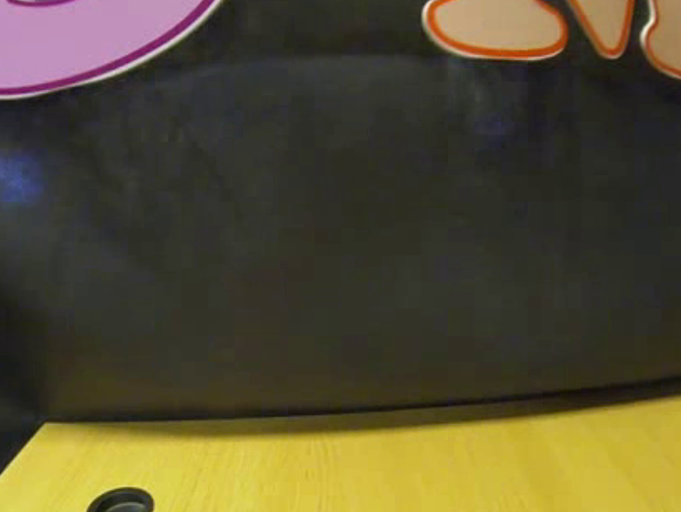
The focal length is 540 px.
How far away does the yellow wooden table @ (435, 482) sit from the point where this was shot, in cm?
Its depth is about 34.3 centimeters.
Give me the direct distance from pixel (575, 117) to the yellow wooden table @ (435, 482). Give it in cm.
It comes to 30.2 centimeters.
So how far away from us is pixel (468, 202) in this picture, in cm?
The depth is 34.6 centimeters.
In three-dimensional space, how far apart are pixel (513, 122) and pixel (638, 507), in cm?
Looks like 30.4 centimeters.
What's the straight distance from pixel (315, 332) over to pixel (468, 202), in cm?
About 14.7 centimeters.
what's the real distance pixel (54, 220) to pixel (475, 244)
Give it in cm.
Best guess: 28.7 centimeters.
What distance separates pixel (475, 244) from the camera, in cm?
35.6 centimeters or so.
